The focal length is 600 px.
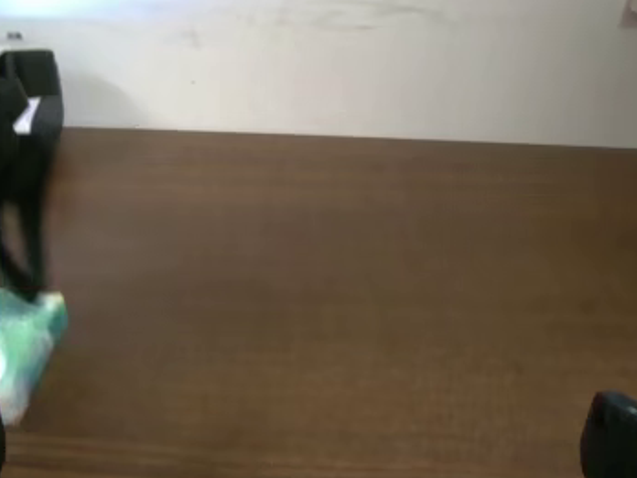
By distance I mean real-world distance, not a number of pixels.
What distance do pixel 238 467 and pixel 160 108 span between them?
422mm

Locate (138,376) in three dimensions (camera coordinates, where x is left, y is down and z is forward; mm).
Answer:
(100, 76, 329)

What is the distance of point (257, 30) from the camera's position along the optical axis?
568 mm

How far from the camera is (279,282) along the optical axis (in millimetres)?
410

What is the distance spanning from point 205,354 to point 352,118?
351mm

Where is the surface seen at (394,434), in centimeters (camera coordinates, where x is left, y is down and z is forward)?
(-3.8, 9.9, 31.0)

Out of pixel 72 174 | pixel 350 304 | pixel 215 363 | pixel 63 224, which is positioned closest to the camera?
pixel 215 363

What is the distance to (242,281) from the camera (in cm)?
40.9

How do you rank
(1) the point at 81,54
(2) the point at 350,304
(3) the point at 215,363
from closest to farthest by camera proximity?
(3) the point at 215,363
(2) the point at 350,304
(1) the point at 81,54

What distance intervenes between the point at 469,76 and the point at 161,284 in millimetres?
385

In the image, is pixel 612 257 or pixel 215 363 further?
pixel 612 257

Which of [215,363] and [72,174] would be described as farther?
[72,174]

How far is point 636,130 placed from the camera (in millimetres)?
644

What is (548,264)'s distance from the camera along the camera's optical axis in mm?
451

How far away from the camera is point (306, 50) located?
582 millimetres

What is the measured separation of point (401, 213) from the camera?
1.649 feet

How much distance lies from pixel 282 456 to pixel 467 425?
0.098 metres

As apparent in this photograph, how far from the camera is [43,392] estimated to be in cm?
31.4

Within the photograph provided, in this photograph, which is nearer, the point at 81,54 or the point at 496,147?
the point at 81,54

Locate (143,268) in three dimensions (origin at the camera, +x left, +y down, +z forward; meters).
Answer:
(0.123, 0.020, 0.414)

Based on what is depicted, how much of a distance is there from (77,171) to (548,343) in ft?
1.344

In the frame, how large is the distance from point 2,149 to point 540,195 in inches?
17.90

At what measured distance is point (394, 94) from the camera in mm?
609
